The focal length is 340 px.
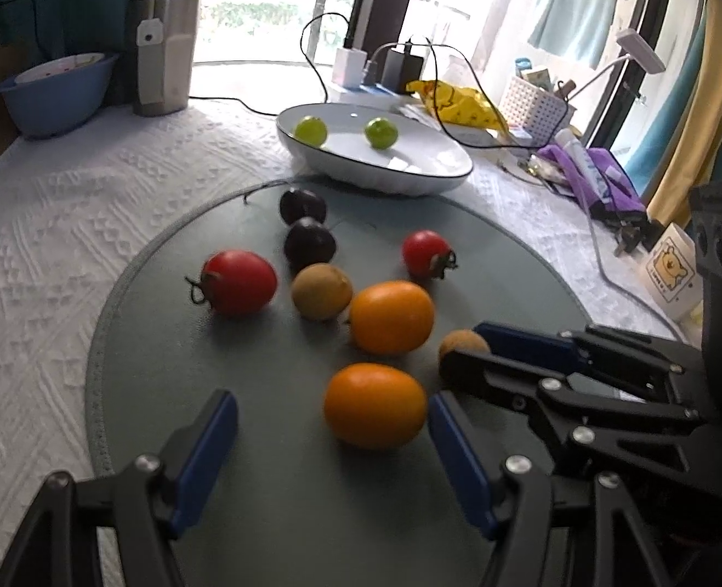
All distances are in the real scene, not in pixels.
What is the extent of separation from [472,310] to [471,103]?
0.337m

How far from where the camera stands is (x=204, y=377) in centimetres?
12.4

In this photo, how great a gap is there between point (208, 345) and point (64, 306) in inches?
3.46

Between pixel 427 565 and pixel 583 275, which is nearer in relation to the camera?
pixel 427 565

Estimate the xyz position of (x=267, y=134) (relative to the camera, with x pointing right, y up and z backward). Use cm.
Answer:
(-9.0, 16.1, -30.1)

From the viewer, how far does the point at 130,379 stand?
0.113 metres

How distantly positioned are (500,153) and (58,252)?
50.9cm

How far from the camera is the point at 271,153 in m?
0.270

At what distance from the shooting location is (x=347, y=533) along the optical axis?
0.098m

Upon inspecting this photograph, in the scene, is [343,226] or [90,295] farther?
[343,226]

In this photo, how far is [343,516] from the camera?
10.2 cm

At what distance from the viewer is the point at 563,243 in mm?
293

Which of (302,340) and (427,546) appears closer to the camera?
(427,546)

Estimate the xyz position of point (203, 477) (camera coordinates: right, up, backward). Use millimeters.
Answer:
(-42, -50, -75)

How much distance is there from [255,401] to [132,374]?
0.055 m

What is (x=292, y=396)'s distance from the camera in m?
0.130

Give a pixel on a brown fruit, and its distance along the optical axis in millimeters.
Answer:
(462,344), 140 millimeters

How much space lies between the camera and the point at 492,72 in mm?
1825
